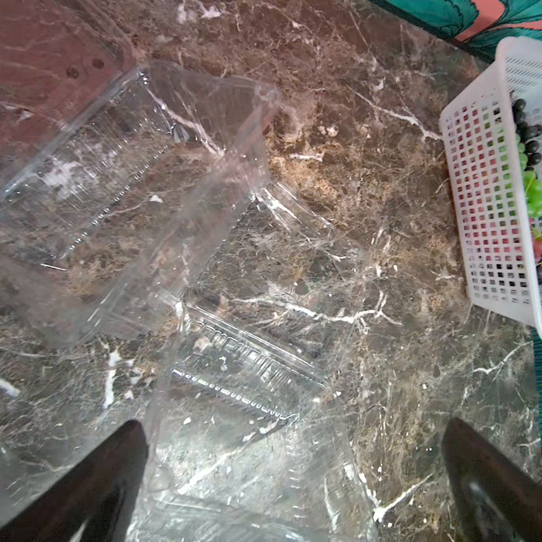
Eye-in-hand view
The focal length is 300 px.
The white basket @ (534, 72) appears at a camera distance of 43.8cm.
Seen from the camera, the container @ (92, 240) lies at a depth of 22.7cm.
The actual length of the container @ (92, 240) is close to 27.7cm.
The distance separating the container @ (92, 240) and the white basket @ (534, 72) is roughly 59.5cm.
